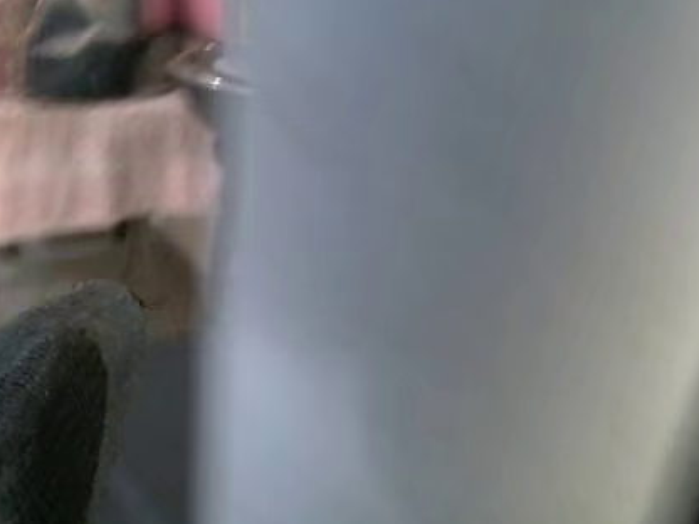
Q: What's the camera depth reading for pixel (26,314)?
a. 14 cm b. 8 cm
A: b
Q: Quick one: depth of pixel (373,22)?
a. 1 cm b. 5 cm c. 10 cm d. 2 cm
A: b
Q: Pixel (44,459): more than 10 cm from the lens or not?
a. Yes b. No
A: b
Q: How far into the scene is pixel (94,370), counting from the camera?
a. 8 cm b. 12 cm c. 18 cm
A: a
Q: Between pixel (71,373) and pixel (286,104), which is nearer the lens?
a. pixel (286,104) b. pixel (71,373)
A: a
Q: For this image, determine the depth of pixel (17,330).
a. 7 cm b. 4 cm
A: a
